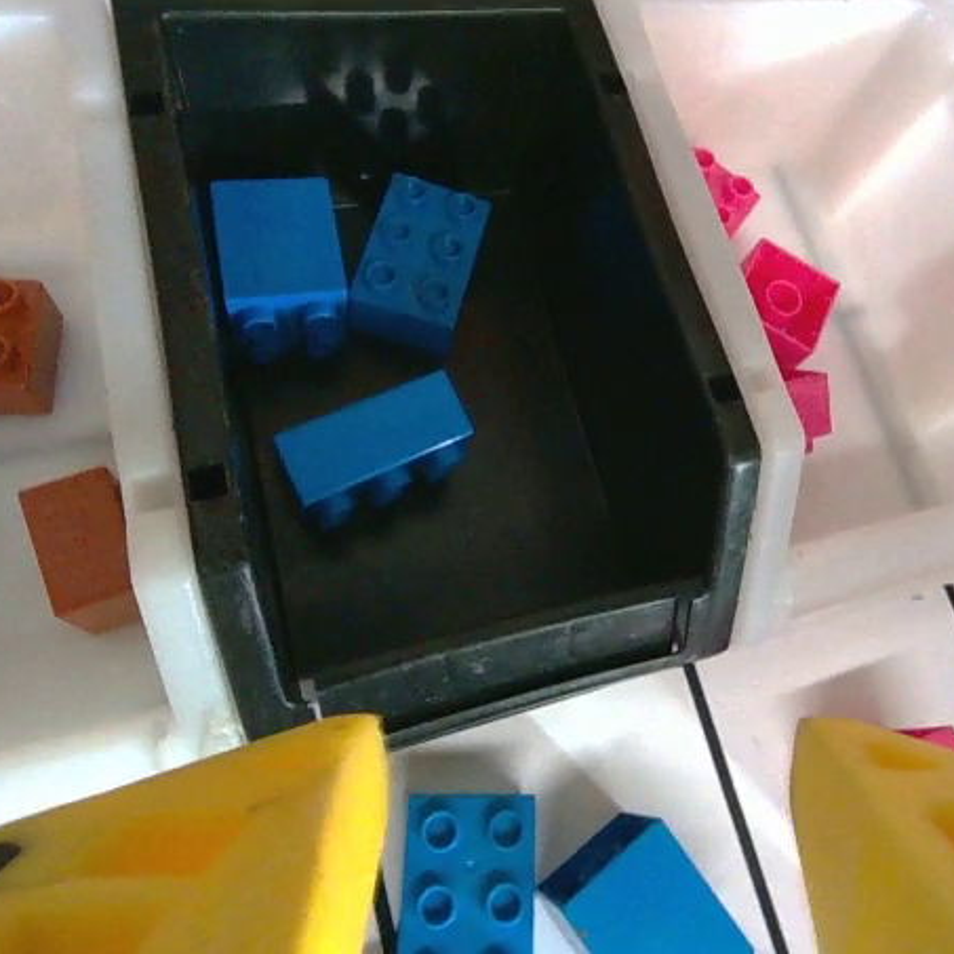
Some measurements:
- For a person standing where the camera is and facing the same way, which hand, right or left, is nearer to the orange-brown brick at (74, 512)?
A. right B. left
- B
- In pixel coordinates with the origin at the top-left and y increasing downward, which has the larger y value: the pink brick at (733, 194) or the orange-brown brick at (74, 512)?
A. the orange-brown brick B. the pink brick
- A
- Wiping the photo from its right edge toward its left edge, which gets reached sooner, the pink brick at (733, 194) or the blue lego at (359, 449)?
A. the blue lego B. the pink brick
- B
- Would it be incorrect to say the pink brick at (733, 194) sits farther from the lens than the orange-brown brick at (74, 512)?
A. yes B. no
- B
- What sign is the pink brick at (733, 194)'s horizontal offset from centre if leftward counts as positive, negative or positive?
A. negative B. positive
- A
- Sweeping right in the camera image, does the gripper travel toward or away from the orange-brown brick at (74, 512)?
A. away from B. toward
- A
